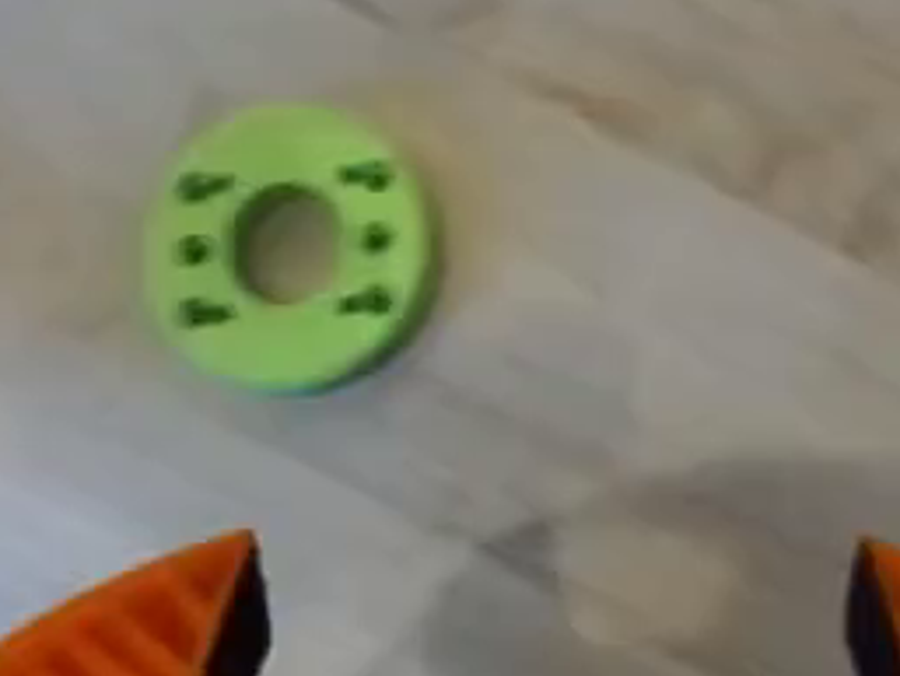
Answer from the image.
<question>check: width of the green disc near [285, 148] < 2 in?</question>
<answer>no</answer>
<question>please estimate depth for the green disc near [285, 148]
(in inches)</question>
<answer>15.7</answer>
